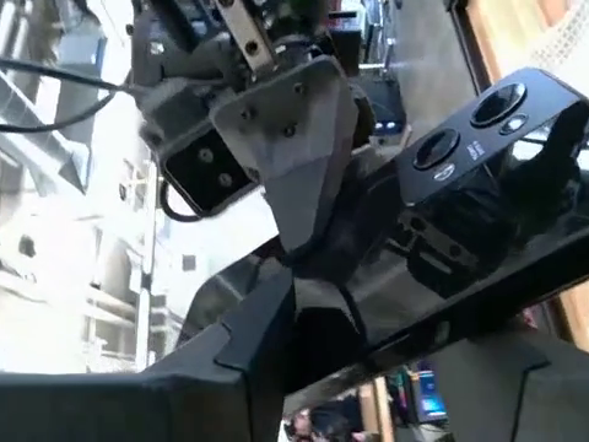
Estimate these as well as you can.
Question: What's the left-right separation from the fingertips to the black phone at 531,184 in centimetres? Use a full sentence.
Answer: The off-center distance of the black phone at 531,184 from the gripper centerline is 3.4 cm to the right.

